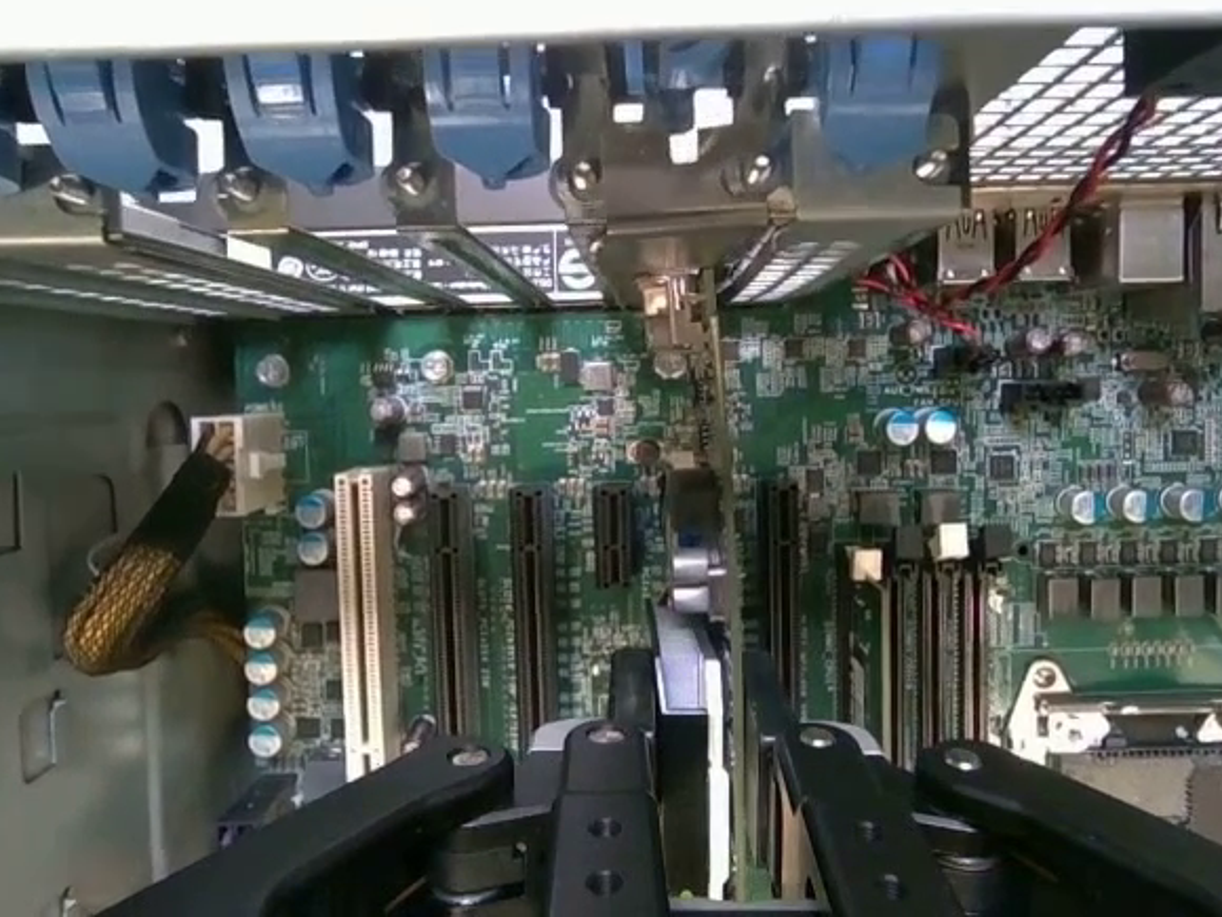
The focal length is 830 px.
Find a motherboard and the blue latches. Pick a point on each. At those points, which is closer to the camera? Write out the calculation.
Motherboard: at (970, 517), depth ≈ 20.7 cm
Blue latches: at (485, 106), depth ≈ 8.4 cm
Depths: 8.4 < 20.7
Closer to the camera: blue latches
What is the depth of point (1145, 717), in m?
0.207
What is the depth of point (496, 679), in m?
0.210
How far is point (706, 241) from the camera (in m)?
0.111
